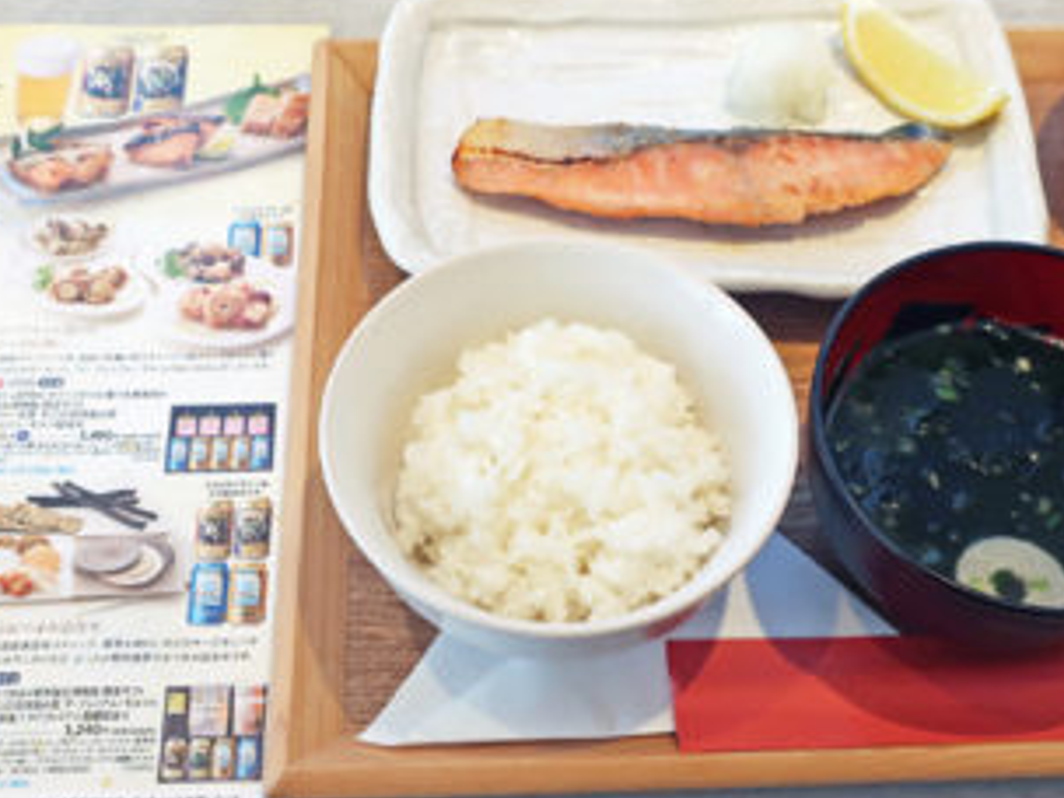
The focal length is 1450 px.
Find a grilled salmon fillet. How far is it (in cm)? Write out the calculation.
Pixel: (694, 169)
Edges: (453, 166), (936, 173)
Size in the image = √((936 − 453)² + (173 − 166)²) = 483 px
True size ≈ 14.9 cm
Depth = focal length × true size ÷ size in the image = 1450 × 14.9 ÷ 483 = 44.7 cm
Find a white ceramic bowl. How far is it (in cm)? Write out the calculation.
Pixel: (502, 309)
Edges: (320, 418), (796, 404)
Size in the image = √((796 − 320)² + (418 − 404)²) = 476 px
True size ≈ 12.5 cm
Depth = focal length × true size ÷ size in the image = 1450 × 12.5 ÷ 476 = 38.1 cm
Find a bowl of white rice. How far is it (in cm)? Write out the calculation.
Pixel: (558, 446)
Edges: (320, 446), (796, 442)
Size in the image = √((796 − 320)² + (446 − 442)²) = 476 px
True size ≈ 12.2 cm
Depth = focal length × true size ÷ size in the image = 1450 × 12.2 ÷ 476 = 37.2 cm
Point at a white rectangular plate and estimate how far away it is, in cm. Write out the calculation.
Pixel: (687, 92)
Edges: (379, 99), (1030, 148)
Size in the image = √((1030 − 379)² + (148 − 99)²) = 653 px
True size ≈ 21.6 cm
Depth = focal length × true size ÷ size in the image = 1450 × 21.6 ÷ 653 = 48.0 cm
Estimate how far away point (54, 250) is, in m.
0.465
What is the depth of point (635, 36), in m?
0.494
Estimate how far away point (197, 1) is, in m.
0.524
